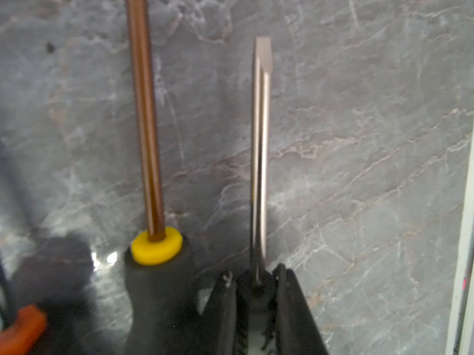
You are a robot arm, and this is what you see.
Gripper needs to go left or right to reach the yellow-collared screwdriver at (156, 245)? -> left
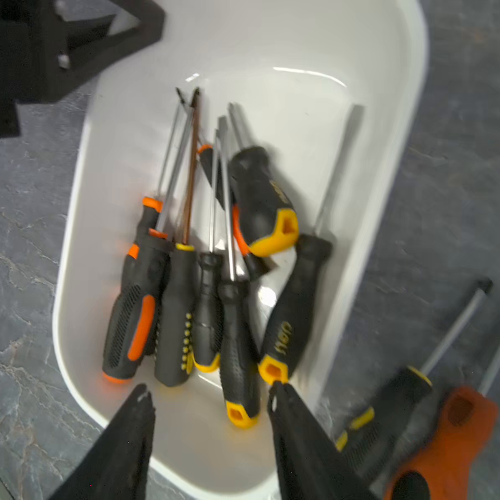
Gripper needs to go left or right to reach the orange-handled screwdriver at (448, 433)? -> right
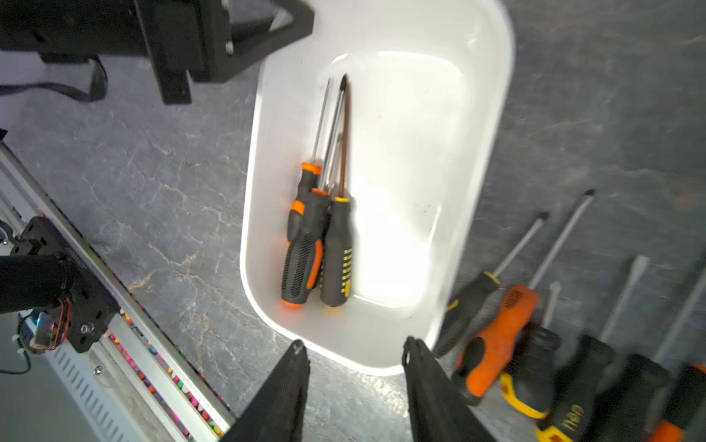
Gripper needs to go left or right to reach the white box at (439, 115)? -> right
